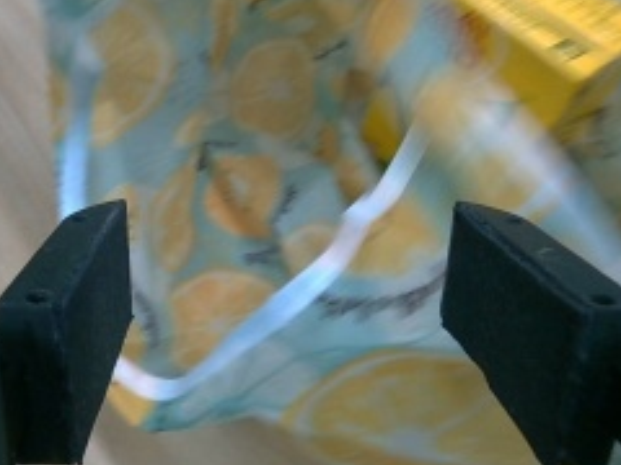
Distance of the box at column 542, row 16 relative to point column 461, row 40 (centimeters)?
2.2 centimeters.
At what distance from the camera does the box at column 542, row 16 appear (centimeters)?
16.8 centimeters.
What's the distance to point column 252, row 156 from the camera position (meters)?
0.244 meters.
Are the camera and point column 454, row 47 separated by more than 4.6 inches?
Yes.
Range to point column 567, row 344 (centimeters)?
7.5 centimeters.
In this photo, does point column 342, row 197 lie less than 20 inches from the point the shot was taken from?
Yes.
